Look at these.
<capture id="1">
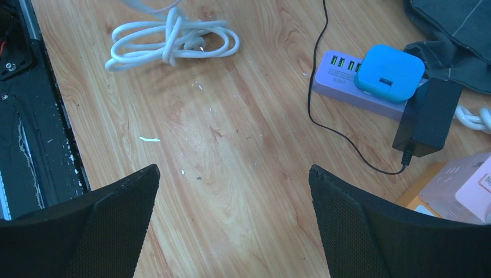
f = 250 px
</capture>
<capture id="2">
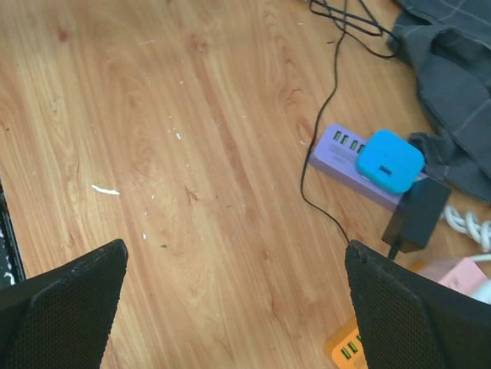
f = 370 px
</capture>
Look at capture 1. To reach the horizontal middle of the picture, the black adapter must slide left.
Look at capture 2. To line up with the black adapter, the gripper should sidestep right.
